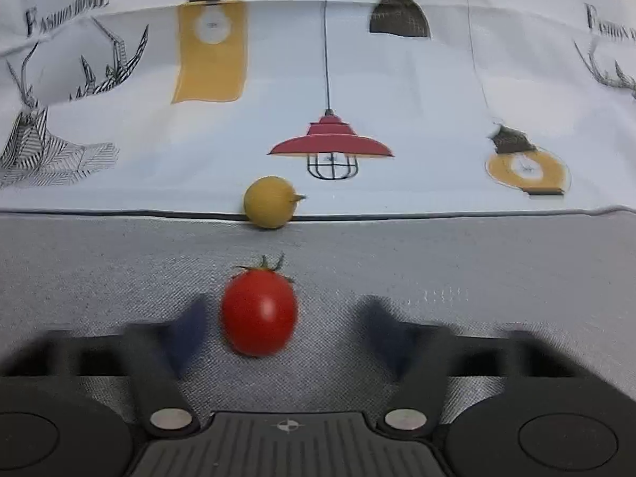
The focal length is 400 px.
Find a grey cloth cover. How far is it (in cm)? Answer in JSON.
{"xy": [533, 280], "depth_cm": 17.1}
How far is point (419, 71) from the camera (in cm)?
31.4
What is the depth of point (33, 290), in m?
0.176
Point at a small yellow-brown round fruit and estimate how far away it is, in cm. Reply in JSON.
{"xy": [268, 203], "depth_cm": 20.0}
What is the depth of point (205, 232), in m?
0.208
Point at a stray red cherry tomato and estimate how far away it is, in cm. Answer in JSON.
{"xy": [260, 313], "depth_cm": 14.6}
